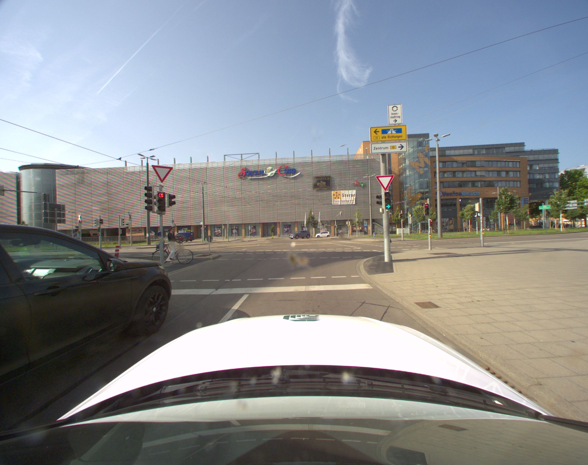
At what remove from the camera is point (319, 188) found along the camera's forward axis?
6463 cm

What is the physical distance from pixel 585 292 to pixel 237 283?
769 centimetres

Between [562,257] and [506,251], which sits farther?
[506,251]

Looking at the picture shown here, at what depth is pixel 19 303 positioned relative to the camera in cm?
177

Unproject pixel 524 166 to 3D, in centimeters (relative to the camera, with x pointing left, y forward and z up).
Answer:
(-7318, 7125, 2076)

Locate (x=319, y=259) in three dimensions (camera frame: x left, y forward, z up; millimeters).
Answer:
(-1122, 11475, -1473)

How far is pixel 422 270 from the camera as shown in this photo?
24.2ft

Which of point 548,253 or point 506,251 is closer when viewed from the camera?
point 548,253

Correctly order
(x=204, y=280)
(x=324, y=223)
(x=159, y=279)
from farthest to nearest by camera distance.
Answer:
(x=324, y=223)
(x=204, y=280)
(x=159, y=279)

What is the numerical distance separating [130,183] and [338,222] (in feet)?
222

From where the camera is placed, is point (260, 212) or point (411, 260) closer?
point (411, 260)

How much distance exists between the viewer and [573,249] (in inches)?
419

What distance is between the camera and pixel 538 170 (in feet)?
244

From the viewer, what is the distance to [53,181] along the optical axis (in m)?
70.3

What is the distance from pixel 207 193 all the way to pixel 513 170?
10145 cm

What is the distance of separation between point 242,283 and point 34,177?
10446 cm

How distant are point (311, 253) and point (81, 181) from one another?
91974 millimetres

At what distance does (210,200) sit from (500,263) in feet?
225

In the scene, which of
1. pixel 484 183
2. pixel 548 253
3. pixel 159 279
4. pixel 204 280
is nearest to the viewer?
pixel 159 279

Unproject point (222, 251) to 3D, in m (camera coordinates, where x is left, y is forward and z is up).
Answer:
(5.76, 16.79, -1.54)

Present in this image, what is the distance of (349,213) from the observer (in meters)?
64.2

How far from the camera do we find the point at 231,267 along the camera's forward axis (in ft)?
30.6

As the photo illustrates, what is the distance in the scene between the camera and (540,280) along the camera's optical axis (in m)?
5.29
